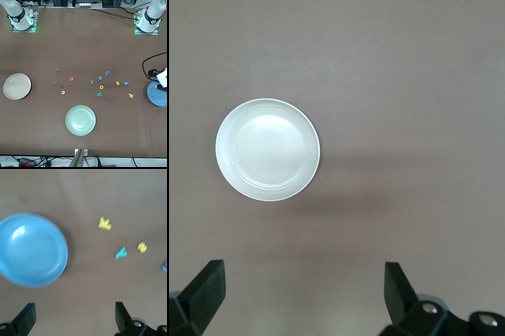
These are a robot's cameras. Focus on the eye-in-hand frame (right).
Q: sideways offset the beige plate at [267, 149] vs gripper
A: Something like 99 mm left.
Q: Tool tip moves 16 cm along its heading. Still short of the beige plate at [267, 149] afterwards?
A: yes
